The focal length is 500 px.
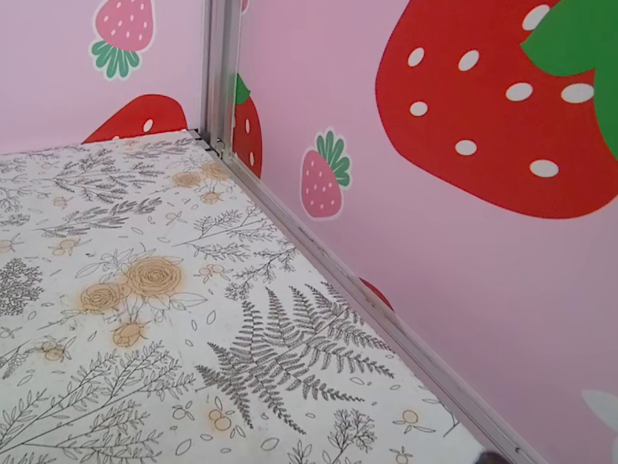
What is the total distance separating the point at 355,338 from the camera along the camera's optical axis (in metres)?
0.340

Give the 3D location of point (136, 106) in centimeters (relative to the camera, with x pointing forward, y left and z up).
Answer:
(55.3, 20.5, 13.9)

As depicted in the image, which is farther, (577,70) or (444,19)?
(444,19)

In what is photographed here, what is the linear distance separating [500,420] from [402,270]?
0.374 feet

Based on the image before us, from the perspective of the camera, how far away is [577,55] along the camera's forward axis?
0.270 meters

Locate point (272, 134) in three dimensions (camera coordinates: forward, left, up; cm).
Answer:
(53.6, 4.4, 10.0)

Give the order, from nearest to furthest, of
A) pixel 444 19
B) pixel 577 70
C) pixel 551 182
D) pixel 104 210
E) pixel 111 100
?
pixel 577 70, pixel 551 182, pixel 444 19, pixel 104 210, pixel 111 100

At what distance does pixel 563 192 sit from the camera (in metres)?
0.293

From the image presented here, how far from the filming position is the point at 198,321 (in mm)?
327

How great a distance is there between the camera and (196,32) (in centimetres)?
55.5

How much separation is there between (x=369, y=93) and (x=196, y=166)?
0.632ft

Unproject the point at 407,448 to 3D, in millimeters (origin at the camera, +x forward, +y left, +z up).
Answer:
(284, -48, -106)

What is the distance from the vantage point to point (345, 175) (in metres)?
0.446

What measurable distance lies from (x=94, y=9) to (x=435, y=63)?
35.3 cm

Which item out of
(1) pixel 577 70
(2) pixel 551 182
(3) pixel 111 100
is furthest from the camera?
(3) pixel 111 100

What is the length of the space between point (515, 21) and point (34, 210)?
0.371 m

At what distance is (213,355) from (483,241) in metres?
0.185

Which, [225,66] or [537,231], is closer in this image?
[537,231]

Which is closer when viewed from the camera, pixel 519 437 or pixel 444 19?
pixel 444 19

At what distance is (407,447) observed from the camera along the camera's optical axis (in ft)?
0.930

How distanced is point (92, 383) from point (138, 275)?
9.3 centimetres

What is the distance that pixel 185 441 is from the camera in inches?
10.17

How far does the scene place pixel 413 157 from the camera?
0.375 meters
